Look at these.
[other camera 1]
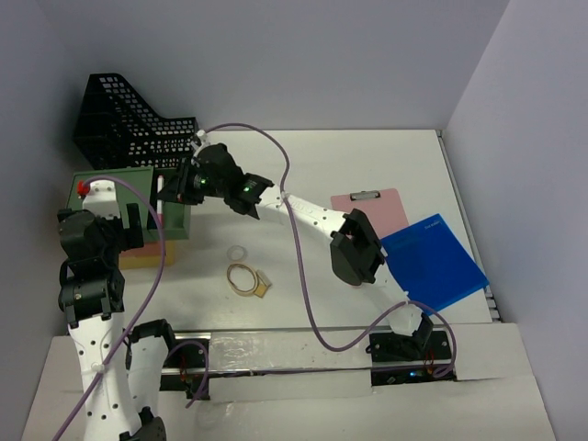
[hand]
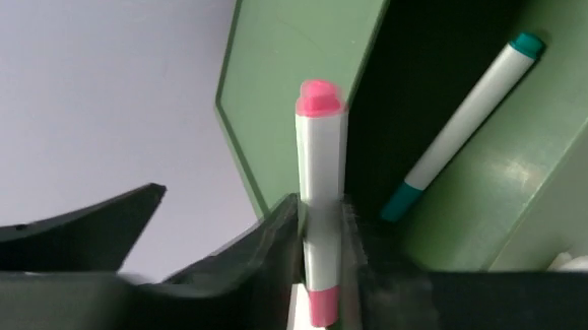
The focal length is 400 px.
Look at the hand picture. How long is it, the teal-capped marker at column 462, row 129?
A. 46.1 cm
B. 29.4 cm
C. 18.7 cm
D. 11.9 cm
D. 11.9 cm
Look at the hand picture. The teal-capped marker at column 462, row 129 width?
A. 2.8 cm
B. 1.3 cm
B. 1.3 cm
